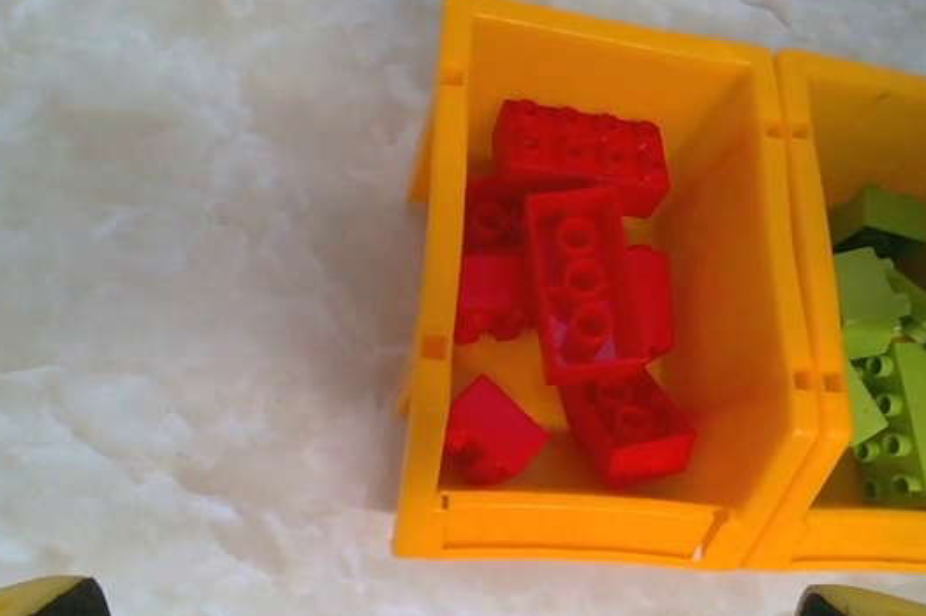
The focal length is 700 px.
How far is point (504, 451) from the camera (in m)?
0.232
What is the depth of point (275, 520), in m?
0.245
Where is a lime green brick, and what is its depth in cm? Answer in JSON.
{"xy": [874, 312], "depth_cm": 25.7}
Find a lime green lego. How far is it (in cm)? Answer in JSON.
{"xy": [914, 463], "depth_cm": 26.2}
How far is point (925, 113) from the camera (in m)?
0.260
